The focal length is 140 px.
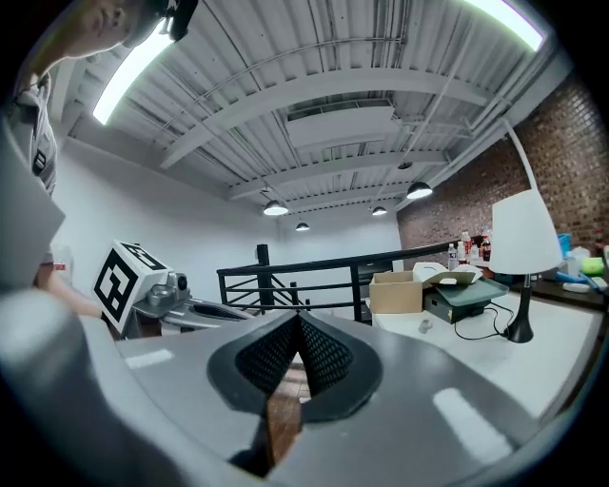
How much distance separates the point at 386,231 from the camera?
18.590ft

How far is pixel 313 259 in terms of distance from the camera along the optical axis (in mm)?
6272

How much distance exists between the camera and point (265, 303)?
2310mm

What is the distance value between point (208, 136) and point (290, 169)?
1.876m

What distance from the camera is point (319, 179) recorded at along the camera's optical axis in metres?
3.647

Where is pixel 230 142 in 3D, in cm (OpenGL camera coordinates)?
(-116.2, 163.3, -194.4)

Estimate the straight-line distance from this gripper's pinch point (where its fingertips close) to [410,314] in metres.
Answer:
0.621

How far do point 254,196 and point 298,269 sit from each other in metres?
3.702

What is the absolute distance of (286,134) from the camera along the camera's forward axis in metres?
1.997

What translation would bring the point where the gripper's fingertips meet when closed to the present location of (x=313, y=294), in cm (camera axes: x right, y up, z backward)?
(53.8, -229.5, -599.7)

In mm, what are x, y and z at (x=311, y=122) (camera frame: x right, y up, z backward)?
(126, 1481, -1480)

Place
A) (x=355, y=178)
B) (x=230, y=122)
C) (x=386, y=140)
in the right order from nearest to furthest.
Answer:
(x=230, y=122) → (x=386, y=140) → (x=355, y=178)

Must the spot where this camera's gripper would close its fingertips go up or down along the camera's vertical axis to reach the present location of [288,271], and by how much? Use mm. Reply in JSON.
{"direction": "down", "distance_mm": 227}

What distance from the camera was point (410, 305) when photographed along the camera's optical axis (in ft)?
1.537

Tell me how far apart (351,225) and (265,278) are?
4.718 metres

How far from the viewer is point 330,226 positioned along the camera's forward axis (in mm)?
6181

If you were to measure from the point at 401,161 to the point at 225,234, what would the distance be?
13.705 feet

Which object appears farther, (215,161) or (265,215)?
(265,215)

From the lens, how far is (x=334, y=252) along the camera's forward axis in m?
6.085

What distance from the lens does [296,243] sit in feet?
21.272

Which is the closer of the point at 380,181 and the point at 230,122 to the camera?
the point at 230,122

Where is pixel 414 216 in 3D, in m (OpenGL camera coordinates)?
(4.043, 0.896, -4.331)

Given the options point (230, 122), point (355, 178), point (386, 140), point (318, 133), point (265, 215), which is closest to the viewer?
point (230, 122)

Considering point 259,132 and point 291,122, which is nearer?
point 291,122

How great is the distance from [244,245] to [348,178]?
353.5 centimetres

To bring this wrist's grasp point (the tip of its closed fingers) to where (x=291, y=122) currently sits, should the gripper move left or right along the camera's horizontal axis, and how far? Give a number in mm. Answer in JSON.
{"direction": "left", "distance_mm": 113}

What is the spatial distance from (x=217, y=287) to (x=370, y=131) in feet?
13.178
